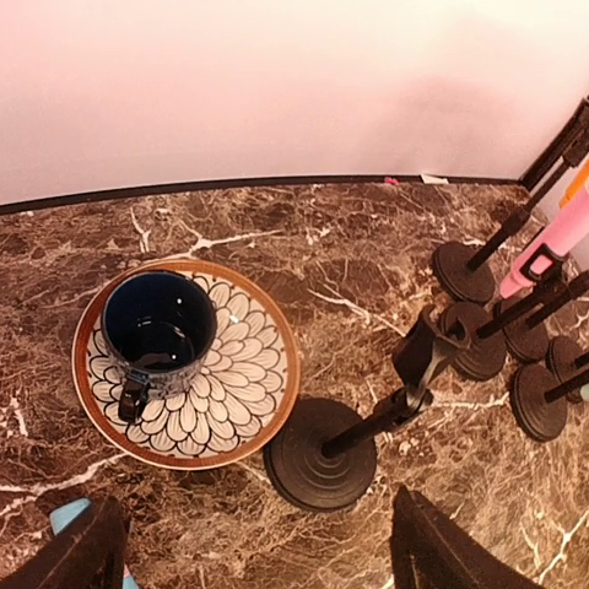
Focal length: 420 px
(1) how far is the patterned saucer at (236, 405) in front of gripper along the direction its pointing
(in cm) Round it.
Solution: Roughly 24cm.
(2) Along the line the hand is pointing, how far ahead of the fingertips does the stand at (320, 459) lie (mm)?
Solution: Roughly 204mm ahead of the tips.
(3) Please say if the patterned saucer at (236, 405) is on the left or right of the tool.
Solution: Pretty sure it's left.
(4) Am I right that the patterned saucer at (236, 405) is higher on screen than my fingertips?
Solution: Yes.
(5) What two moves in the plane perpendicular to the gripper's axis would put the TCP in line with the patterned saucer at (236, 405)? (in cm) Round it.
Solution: Move the gripper 2cm to the left and 16cm down.
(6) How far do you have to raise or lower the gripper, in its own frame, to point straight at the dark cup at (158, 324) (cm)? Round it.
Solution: The up/down move of the end effector in its own frame that lines it up with the dark cup at (158, 324) is 9cm down.
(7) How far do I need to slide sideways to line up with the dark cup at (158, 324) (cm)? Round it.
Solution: Just about 9cm to the left.
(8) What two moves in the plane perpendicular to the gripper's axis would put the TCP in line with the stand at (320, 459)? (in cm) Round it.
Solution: To center the stand at (320, 459) on the tool axis, the gripper moves 6cm to the right and 19cm down.
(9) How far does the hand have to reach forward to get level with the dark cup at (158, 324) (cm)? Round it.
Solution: Still 27cm.
